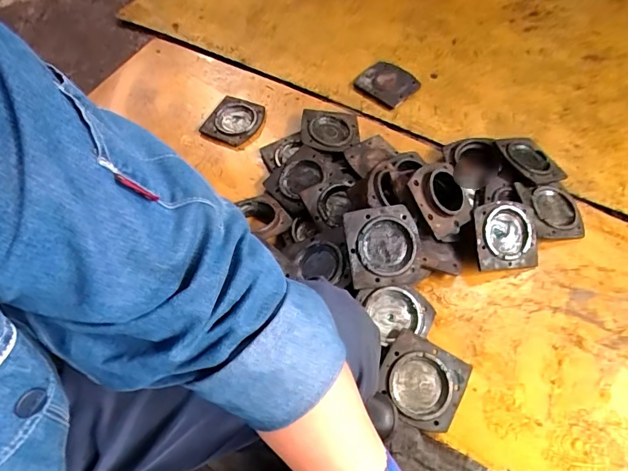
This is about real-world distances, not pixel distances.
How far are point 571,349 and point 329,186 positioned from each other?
2.177ft

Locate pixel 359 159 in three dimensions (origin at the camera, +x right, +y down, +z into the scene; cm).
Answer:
(13.6, -22.8, 126.3)

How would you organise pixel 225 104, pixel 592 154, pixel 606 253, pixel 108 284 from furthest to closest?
pixel 225 104
pixel 592 154
pixel 606 253
pixel 108 284

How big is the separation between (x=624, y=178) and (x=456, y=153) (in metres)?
0.456

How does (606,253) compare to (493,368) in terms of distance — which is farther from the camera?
(606,253)

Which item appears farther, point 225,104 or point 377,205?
point 225,104

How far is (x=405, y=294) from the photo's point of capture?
87.6 centimetres

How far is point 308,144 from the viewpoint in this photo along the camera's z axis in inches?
51.65

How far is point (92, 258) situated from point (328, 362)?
0.543ft

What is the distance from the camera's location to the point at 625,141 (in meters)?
1.293

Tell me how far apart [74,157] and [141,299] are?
0.079 meters

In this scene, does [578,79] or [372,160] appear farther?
[578,79]

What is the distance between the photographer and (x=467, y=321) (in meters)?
0.921

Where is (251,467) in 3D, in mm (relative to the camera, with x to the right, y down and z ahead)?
(-109, 403, 730)

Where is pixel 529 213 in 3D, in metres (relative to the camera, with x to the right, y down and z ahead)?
(0.539, -0.056, 1.053)

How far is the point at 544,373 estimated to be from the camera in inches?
33.71

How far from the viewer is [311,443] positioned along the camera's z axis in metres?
0.285

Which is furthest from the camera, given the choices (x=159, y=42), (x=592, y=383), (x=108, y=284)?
(x=159, y=42)

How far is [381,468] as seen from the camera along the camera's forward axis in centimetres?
29.2

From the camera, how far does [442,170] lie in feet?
3.254

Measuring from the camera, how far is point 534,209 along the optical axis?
1065 millimetres

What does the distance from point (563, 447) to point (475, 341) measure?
0.234 meters

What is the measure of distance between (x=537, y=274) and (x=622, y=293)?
192 millimetres
